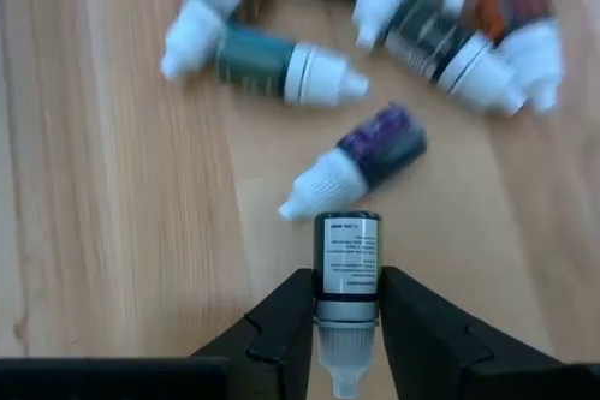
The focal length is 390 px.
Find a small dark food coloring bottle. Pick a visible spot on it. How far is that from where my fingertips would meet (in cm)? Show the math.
Where the fingertips would meet: pixel (350, 287), depth ~ 11.0 cm
Small dark food coloring bottle: pixel (348, 230), depth ~ 10.0 cm
Forward = object depth - fingertip depth = 10.0 - 11.0 = -1.0 cm
Right of the fingertips ~ -0.1 cm
Down from the fingertips ~ -1.6 cm
Total distance = sqrt(forward**2 + right**2 + down**2) = sqrt((-1.0)**2 + (-0.1)**2 + (-1.6)**2) = 1.9 cm
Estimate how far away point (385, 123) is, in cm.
11.6
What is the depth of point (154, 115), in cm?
13.7
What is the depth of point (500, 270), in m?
0.123
